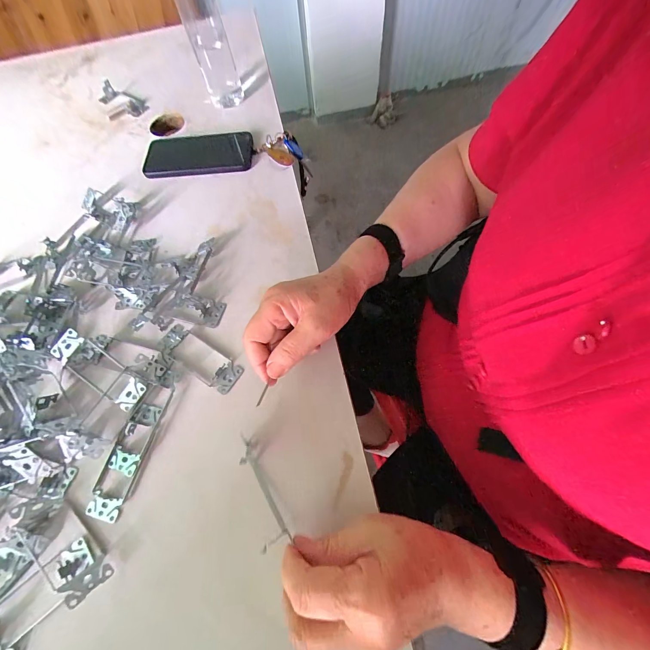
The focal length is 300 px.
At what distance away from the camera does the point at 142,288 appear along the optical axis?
37.1cm

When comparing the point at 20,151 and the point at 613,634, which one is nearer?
the point at 613,634

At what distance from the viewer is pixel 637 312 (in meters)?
0.16

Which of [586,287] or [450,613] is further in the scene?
[450,613]

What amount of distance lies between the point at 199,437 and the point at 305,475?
11.3cm

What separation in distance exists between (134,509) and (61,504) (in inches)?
2.89

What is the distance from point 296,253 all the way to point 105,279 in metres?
0.25

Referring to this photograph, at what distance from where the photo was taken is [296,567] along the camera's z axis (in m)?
0.21

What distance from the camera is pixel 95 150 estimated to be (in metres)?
0.51

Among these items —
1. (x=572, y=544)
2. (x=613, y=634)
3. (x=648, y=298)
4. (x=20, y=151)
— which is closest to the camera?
(x=648, y=298)

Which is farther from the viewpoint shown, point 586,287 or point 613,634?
point 613,634

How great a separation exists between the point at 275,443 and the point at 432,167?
1.139 feet

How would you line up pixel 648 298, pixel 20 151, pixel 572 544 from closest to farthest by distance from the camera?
pixel 648 298 → pixel 572 544 → pixel 20 151

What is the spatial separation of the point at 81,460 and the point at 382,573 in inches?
11.99

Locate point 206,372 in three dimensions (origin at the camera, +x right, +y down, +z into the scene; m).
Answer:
(-0.130, 0.052, 0.331)

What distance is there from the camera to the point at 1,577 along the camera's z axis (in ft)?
0.87

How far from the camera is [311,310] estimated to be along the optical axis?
0.27 meters

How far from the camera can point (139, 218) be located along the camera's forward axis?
0.43 metres

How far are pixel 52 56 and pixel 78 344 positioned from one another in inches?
28.45

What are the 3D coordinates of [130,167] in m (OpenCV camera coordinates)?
(-0.309, -0.250, 0.479)

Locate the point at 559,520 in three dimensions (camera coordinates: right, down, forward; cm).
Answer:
(23.8, 19.9, 30.6)

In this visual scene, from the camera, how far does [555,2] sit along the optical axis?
3.816 ft

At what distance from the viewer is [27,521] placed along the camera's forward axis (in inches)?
10.50
